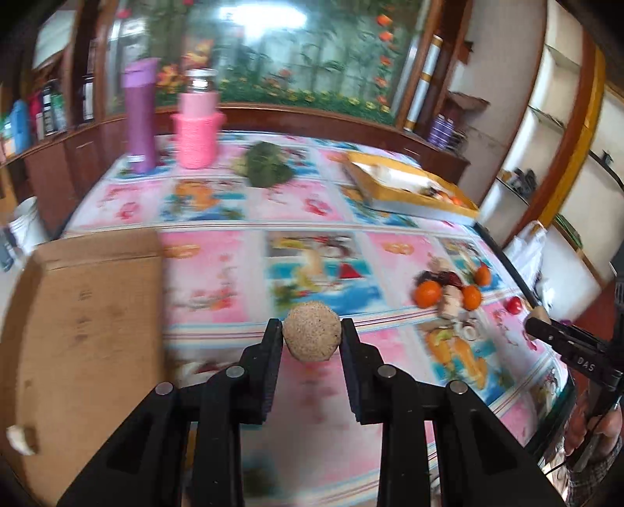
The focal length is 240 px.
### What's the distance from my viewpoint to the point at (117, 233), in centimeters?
19.1 centimeters

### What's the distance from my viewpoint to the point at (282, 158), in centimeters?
47.1 centimeters

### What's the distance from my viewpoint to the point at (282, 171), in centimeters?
40.5 centimeters

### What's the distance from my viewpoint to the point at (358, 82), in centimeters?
109.6 centimeters

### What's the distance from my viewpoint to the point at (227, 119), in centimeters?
100.8 centimeters

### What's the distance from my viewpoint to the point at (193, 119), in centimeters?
31.3 centimeters

